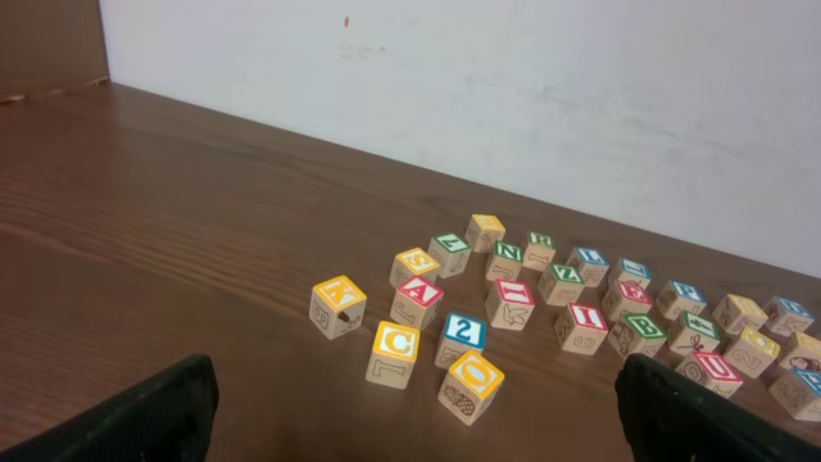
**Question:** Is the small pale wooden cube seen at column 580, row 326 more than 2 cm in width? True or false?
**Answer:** true

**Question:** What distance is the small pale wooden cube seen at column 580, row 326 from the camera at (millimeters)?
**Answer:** 343

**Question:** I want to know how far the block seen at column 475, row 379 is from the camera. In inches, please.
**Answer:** 10.7

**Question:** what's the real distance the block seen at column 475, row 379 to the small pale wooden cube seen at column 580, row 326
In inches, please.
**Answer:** 4.8

